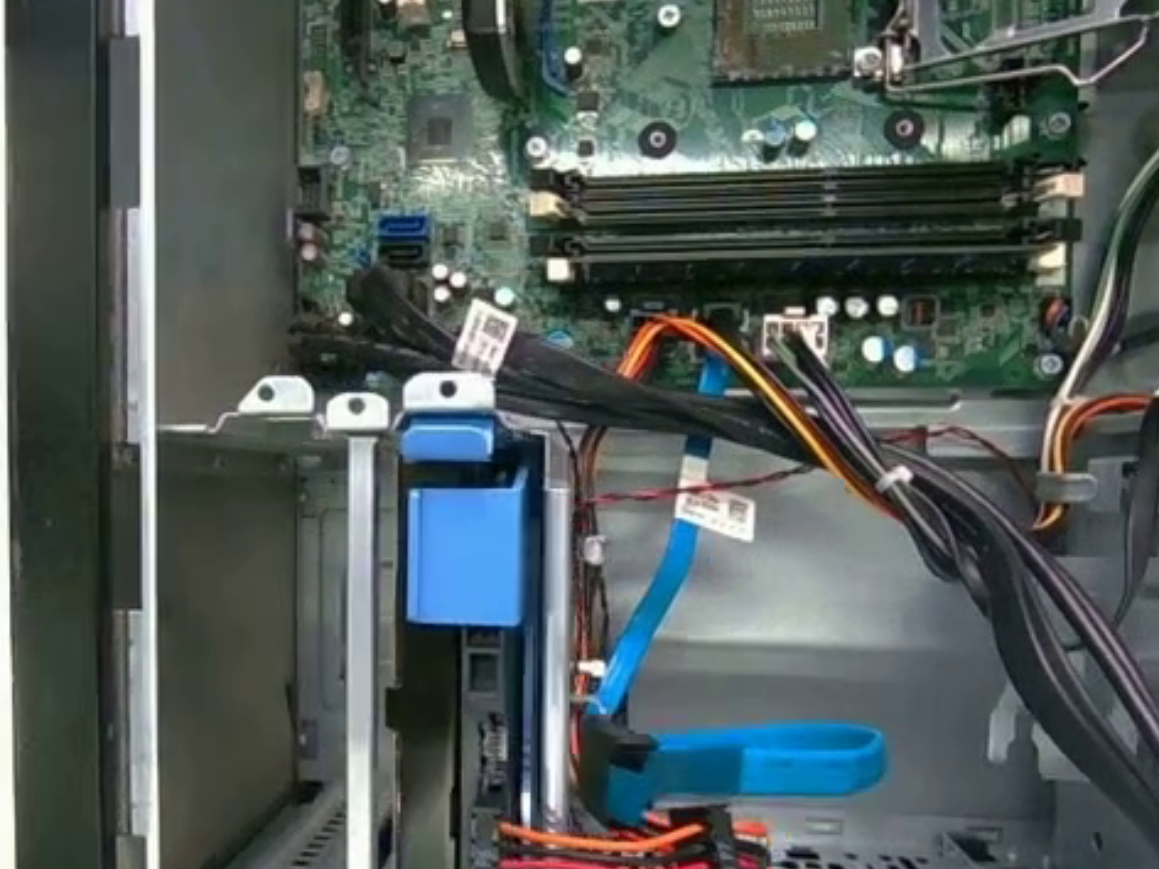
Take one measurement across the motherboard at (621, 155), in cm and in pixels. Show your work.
Physical size ~ 24.3 cm
Edge pixels: (301, 152), (1077, 160)
Size in the image = sqrt((1077 - 301)**2 + (160 - 152)**2) = 776 px
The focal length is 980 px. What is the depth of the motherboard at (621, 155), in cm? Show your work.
Depth = focal length * physical size / size in the image = 980 * 24.3 / 776 = 30.7 cm
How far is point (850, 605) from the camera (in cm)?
32.5
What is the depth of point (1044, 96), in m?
0.291
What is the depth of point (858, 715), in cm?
32.6
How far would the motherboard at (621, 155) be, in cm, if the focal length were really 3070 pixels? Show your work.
Depth = focal length * physical size / size in the image = 3070 * 24.3 / 776 = 96.1 cm
